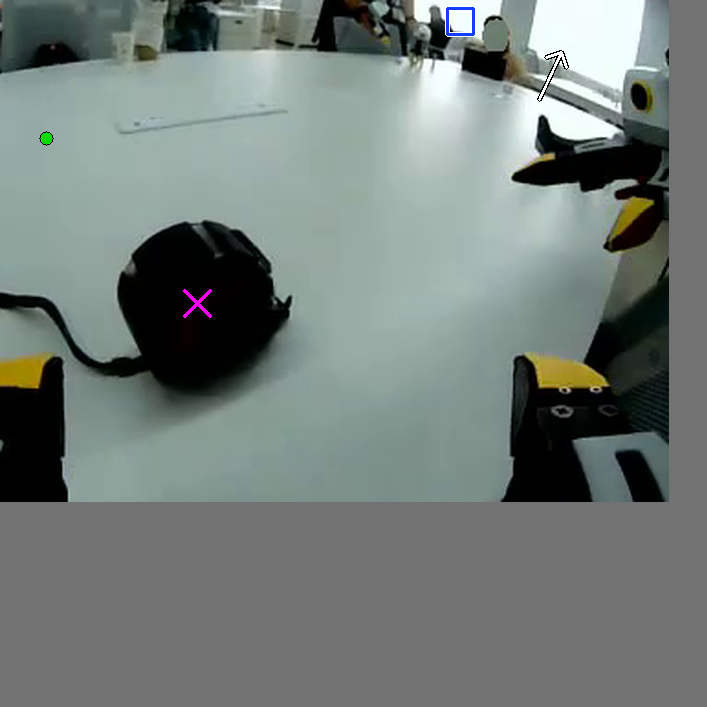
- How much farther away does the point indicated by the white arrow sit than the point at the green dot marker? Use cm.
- 373.1 cm
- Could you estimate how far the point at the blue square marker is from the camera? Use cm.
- 494.7 cm
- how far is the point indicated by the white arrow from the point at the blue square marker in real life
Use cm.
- 168.2 cm
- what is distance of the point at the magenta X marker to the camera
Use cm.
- 17.9 cm
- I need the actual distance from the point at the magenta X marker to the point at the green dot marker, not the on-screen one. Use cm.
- 45.1 cm
